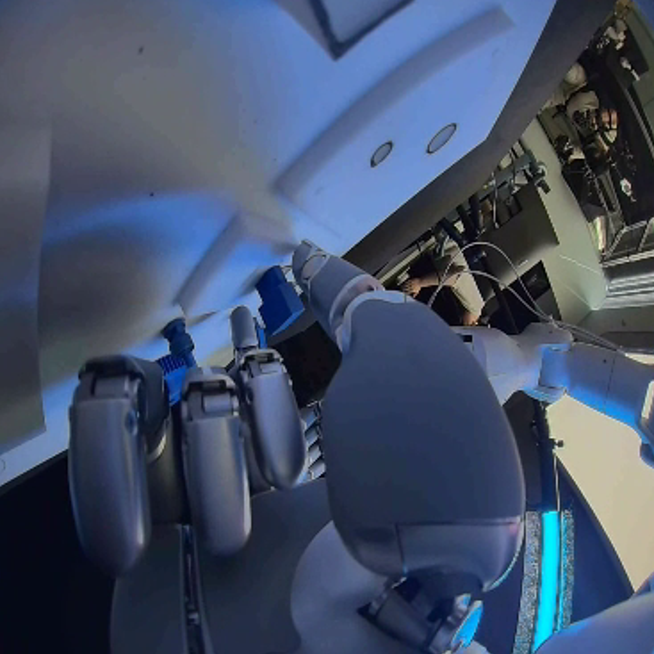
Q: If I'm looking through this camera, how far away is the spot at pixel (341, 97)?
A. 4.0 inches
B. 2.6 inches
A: B. 2.6 inches
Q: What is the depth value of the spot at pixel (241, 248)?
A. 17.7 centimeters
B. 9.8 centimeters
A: B. 9.8 centimeters
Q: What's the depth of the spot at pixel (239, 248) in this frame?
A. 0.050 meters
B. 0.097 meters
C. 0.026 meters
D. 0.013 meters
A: B. 0.097 meters
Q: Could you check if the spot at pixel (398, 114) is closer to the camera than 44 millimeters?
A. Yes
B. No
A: B. No
